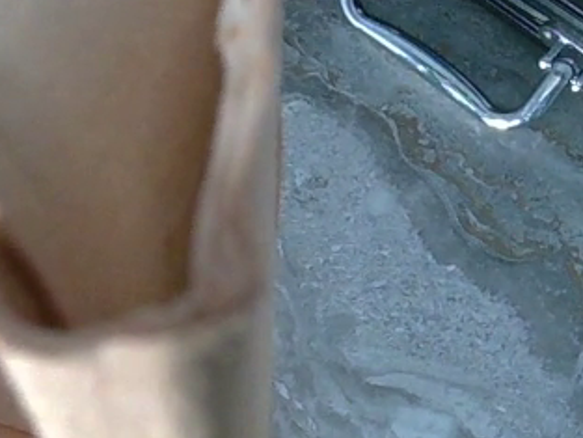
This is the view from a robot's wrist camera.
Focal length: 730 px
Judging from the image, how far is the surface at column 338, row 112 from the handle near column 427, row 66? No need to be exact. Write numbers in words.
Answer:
Four centimetres
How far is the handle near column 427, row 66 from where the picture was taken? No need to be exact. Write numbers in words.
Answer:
Thirty-one centimetres
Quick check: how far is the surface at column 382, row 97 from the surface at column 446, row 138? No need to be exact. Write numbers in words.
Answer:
Three centimetres
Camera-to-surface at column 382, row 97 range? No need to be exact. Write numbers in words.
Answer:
Thirty-two centimetres
